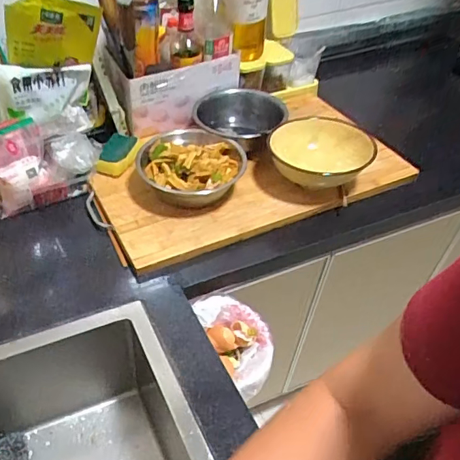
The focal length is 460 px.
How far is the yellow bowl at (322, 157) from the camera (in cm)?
82.4
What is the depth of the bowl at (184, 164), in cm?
82.2
